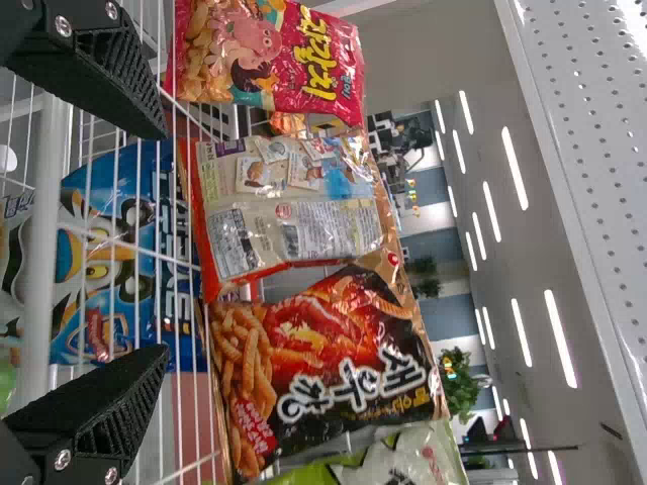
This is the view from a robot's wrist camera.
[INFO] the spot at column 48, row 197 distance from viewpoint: 228 mm
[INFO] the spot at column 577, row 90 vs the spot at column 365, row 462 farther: The spot at column 577, row 90
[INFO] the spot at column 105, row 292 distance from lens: 402 mm
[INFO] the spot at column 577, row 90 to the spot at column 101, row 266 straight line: 532 mm
